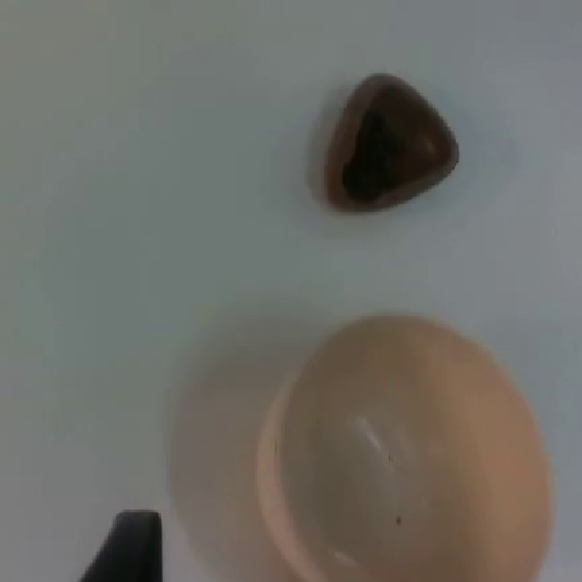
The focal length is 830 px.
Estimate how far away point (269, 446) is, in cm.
41.7
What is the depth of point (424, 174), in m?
0.485
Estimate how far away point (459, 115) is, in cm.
53.8
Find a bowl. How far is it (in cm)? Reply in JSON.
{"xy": [404, 466], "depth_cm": 43.9}
